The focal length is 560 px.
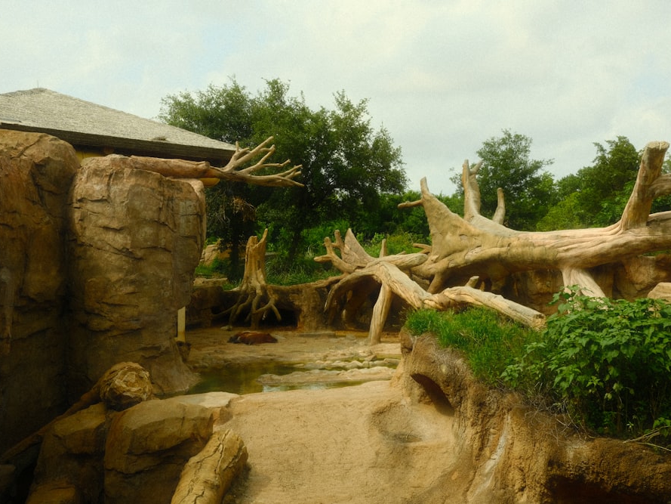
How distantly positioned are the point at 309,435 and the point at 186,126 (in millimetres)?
22864

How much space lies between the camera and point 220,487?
498 cm

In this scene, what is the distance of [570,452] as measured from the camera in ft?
13.3

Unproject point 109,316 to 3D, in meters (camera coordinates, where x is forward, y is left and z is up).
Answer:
(7.70, 3.10, -0.88)

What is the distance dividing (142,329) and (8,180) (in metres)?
2.73

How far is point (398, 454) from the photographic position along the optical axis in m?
5.90

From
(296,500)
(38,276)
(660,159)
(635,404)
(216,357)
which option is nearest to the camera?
(635,404)

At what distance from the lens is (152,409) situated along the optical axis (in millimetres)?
5483

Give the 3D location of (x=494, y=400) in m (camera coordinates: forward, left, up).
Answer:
(5.12, -1.46, -1.37)

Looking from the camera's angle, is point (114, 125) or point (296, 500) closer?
point (296, 500)

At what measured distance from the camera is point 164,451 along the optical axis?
17.5 feet

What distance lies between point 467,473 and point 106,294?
206 inches

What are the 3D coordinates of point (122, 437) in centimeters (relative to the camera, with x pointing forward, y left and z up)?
(525, 200, -174)

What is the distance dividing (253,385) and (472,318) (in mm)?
4037

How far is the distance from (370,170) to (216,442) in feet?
57.8

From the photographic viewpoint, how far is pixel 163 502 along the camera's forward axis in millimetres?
5262

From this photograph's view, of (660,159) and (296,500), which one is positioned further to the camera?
(660,159)

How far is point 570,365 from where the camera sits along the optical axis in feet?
13.9

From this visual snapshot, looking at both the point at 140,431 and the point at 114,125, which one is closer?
the point at 140,431

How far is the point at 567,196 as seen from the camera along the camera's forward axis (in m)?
26.8

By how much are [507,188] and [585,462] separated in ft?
60.7

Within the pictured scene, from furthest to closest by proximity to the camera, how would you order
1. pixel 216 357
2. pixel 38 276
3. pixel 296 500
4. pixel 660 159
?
pixel 216 357 > pixel 660 159 > pixel 38 276 > pixel 296 500

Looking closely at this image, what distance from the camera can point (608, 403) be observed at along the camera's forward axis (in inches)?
162
